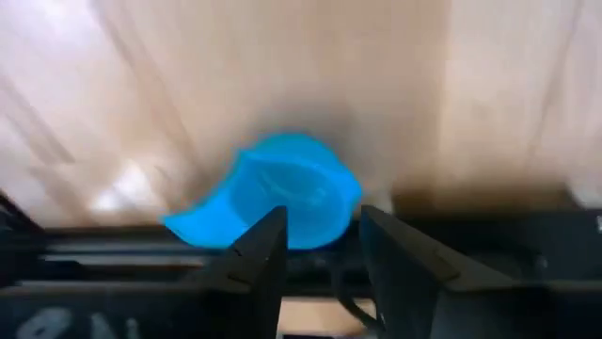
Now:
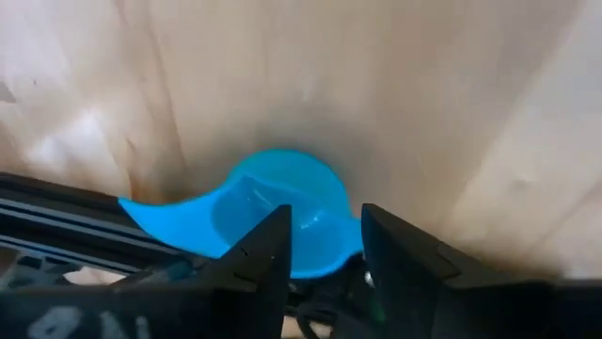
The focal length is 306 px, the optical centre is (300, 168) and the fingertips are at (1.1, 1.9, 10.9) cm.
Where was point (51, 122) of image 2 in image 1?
[102, 172]
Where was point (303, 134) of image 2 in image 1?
[289, 115]
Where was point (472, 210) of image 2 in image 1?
[455, 145]
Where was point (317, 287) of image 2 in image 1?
[341, 255]
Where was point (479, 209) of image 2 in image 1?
[460, 142]
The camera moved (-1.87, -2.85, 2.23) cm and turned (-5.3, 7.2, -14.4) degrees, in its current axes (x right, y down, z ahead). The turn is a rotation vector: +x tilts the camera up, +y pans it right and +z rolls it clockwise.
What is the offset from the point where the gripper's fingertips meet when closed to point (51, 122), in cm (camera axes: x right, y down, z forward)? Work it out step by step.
In image 1: (102, 172)
Lens distortion: small
Without the rotation = (102, 172) rotated by (5.3, -7.2, 14.4) degrees = (50, 83)
Parallax in y = 83 − 122 = -39 px
Pixels from centre = 83 − 168 = -85 px
Depth = (focal length × move down − pixels from centre × move ahead) ÷ parallax = (306 × (-2.85) − (-85) × 2.23) ÷ (-39) = (-872.1 − (-189.55)) ÷ (-39) = -682.55 ÷ (-39) = 17.5 cm
Right of the camera ≈ -14.5 cm
Down from the camera ≈ -2.6 cm
Offset = (right, down, depth) − fingertips = (-14.5, -2.6, 17.5) − (1.1, 1.9, 10.9) = (-15.6, -4.5, 6.6) cm
Between the fingers? no
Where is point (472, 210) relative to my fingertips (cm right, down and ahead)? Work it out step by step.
In image 1: (455, 145)
Lens distortion: small
Without the rotation = (455, 145) rotated by (5.3, -7.2, 14.4) degrees = (415, 151)
Parallax in y = 151 − 210 = -59 px
Pixels from centre = 151 − 168 = -17 px
Depth = (focal length × move down − pixels from centre × move ahead) ÷ parallax = (306 × (-2.85) − (-17) × 2.23) ÷ (-59) = (-872.1 − (-37.91)) ÷ (-59) = -834.19 ÷ (-59) = 14.1 cm
Right of the camera = (x − centre x) × depth ÷ focal length = (472 − 300) × 14.1 ÷ 306 = 7.9 cm
Down from the camera = (y − centre y) × depth ÷ focal length = (210 − 168) × 14.1 ÷ 306 = 1.9 cm
Offset = (right, down, depth) − fingertips = (7.9, 1.9, 14.1) − (1.1, 1.9, 10.9) = (6.8, 0.0, 3.2) cm
Between the fingers? no
